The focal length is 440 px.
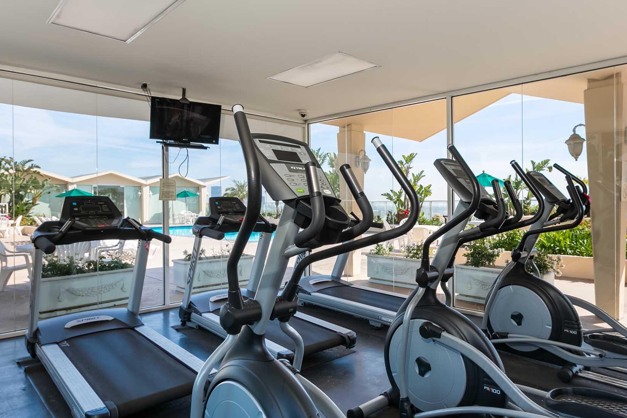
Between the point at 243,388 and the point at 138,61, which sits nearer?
the point at 243,388

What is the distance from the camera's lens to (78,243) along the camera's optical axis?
4396mm

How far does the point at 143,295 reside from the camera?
5.64 metres

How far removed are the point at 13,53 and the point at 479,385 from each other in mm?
4304

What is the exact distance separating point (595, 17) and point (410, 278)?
3468 millimetres

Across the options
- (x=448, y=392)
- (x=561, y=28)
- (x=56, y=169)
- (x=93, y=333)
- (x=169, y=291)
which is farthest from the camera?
(x=169, y=291)

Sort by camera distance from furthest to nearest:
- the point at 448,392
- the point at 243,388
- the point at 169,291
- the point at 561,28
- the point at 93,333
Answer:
1. the point at 169,291
2. the point at 93,333
3. the point at 561,28
4. the point at 448,392
5. the point at 243,388

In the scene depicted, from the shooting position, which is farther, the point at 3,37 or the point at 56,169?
the point at 56,169

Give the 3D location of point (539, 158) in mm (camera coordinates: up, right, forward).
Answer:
(499, 2240, 4155)

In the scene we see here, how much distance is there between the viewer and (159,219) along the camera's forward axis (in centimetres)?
536

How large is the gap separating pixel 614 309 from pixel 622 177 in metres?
1.18

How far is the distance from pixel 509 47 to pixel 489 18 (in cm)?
68

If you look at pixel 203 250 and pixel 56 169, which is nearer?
pixel 56 169

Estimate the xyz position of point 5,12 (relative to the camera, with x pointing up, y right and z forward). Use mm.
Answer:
(1268, -1963, 3031)

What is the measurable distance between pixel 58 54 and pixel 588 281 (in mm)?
5142

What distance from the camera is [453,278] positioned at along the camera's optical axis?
499cm

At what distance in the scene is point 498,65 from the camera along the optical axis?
12.8ft

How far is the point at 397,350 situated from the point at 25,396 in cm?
241

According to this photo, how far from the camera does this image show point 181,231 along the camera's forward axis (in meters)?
5.54

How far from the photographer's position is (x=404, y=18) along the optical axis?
293 centimetres

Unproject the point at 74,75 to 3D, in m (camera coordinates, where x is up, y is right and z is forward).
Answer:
(1.30, -2.30, 4.54)

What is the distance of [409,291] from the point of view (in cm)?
547

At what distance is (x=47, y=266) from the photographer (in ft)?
15.1
